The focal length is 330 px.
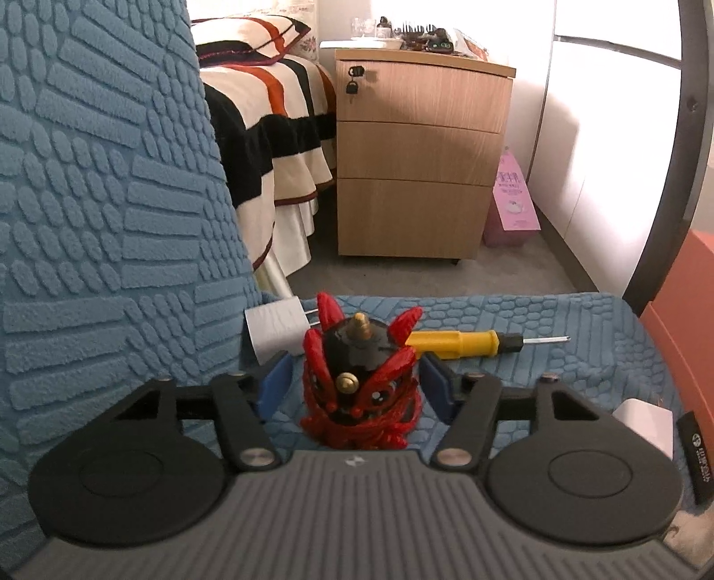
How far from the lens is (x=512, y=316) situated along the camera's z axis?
26.0 centimetres

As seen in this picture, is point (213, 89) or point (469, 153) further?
point (469, 153)

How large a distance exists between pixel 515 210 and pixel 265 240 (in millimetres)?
894

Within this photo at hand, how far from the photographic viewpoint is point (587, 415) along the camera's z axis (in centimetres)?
7.0

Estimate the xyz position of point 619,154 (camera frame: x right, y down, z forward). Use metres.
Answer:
(0.705, -0.334, 0.654)

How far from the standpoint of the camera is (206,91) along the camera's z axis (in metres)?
0.300

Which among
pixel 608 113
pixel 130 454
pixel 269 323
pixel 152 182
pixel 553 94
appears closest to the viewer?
pixel 130 454

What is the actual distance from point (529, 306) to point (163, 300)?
0.274 m

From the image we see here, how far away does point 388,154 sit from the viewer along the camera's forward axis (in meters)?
0.746

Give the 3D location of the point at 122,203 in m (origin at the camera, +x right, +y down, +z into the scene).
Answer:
(-0.099, -0.032, 0.114)

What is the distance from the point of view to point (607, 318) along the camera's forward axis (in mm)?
252

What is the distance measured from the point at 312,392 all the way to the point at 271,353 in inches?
3.20

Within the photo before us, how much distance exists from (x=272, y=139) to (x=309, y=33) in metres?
0.631

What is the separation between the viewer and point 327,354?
0.445 feet

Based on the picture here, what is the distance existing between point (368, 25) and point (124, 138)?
100.6cm

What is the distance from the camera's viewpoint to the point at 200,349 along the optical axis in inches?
6.64

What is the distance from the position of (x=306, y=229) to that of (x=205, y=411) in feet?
2.015

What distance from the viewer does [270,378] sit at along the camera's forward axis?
10.6 cm

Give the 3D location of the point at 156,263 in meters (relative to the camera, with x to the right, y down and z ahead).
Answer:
(-0.095, -0.007, 0.138)

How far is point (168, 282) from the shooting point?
147 mm

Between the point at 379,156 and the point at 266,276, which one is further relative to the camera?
the point at 379,156

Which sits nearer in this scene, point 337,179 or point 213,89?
point 213,89

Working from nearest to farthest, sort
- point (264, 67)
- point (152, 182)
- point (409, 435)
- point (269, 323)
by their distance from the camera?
point (152, 182)
point (409, 435)
point (269, 323)
point (264, 67)
